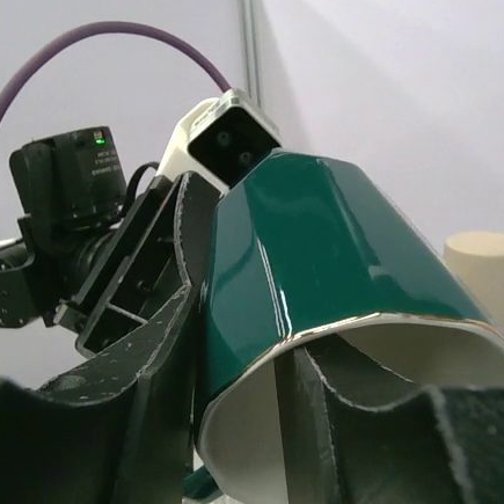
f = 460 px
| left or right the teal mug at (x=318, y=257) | right |
